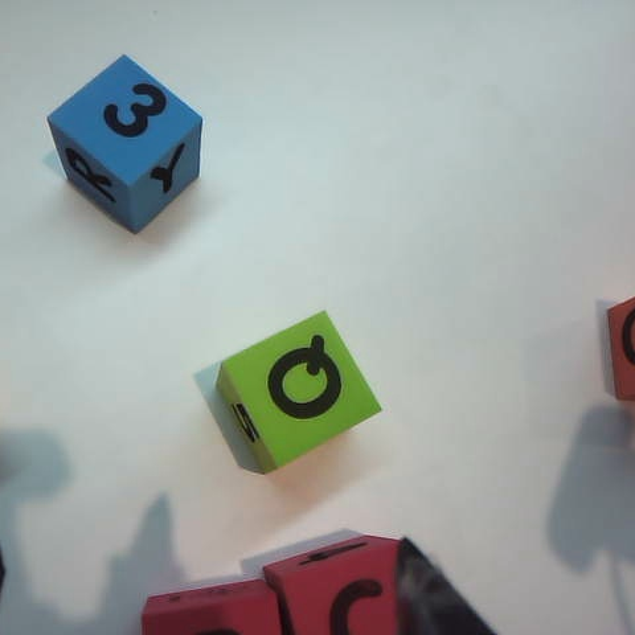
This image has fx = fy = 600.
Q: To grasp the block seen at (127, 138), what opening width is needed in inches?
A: 2.7
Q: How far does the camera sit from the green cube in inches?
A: 9.9
